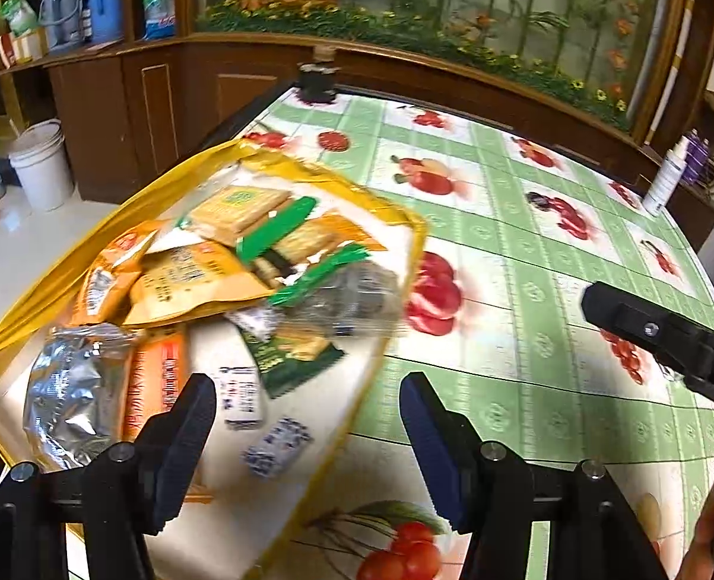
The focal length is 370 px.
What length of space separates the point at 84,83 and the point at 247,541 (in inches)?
60.97

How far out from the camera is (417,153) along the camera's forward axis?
0.44 m

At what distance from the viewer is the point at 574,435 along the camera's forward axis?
214 millimetres

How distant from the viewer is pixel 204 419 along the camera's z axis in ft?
0.32

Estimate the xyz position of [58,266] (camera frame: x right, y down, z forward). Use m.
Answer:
(-0.175, -0.014, 0.163)

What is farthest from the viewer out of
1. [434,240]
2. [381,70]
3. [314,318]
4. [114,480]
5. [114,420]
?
[381,70]

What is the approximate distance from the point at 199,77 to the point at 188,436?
4.635 ft

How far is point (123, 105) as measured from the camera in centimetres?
102.5

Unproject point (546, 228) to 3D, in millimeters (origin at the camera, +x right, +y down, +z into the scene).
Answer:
(225, -71, 387)

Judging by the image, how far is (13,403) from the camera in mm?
137

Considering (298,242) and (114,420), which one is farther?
(298,242)

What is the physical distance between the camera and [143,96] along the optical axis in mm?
1051

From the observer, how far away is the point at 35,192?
3.871ft

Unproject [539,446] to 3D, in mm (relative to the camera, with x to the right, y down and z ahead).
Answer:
(124, 102, 207)

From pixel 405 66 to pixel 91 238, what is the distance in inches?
45.93

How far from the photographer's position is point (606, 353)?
0.27 m

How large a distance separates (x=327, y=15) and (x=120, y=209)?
117.6cm

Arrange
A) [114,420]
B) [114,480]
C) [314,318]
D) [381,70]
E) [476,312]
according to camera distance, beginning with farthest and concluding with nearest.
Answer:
[381,70] > [476,312] > [314,318] > [114,420] > [114,480]

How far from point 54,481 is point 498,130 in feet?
2.28

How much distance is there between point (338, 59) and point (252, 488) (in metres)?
1.24

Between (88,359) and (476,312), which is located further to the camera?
(476,312)

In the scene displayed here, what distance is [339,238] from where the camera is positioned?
0.20 metres
